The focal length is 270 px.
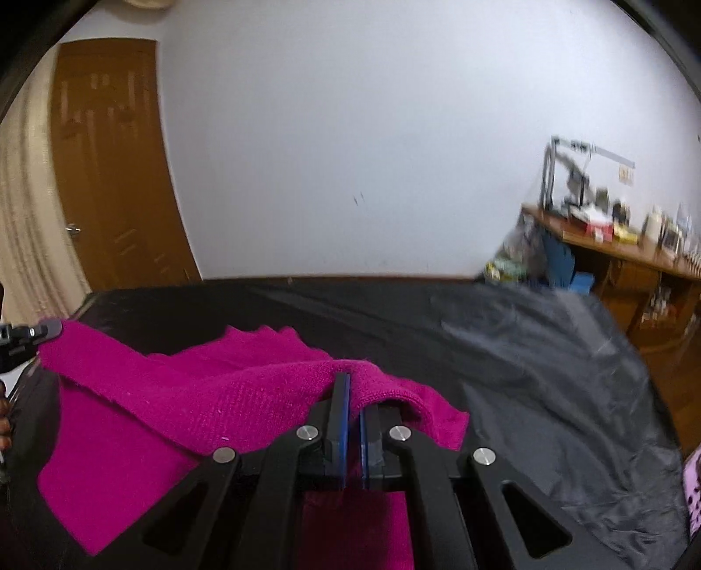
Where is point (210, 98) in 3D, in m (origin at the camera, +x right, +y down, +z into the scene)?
(-0.817, -1.179, 1.026)

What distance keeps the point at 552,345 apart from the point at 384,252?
1.31 meters

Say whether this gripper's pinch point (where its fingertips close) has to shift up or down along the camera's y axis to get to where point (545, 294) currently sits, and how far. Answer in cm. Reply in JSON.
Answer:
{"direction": "up", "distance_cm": 5.6}

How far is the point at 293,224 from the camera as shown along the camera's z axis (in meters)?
1.48

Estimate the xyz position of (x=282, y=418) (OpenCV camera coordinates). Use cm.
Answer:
(-3.8, 5.9, 13.2)

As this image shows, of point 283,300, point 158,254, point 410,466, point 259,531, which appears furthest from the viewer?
point 158,254

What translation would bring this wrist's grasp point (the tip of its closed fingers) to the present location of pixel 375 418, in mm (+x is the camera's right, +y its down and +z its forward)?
(6, -1, -47)

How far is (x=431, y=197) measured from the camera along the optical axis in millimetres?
1296

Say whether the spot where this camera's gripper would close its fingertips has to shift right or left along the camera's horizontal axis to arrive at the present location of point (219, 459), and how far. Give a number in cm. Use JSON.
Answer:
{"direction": "left", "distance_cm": 3.7}

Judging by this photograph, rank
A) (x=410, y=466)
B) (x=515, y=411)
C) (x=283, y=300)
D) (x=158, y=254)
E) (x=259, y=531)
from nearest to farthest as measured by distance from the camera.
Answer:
(x=259, y=531)
(x=410, y=466)
(x=515, y=411)
(x=283, y=300)
(x=158, y=254)

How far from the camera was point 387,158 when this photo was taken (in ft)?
3.96

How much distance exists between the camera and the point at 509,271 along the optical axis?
1.25 meters

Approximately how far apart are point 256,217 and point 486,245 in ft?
4.44

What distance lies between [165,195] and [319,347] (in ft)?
5.61

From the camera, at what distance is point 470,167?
3.818ft

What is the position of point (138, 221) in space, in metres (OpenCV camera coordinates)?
(-1.235, -0.490, 1.125)

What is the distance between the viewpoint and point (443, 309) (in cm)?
33.9

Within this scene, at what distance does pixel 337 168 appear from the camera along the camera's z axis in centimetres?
126.8

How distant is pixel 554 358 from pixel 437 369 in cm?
14.8

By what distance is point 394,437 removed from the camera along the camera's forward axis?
7.2 cm

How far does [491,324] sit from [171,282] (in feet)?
6.00

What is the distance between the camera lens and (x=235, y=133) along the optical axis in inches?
46.16

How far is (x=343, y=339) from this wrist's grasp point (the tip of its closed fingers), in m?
0.18

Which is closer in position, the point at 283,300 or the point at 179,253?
the point at 283,300

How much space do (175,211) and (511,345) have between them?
6.278 ft

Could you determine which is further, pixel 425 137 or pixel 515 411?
pixel 425 137
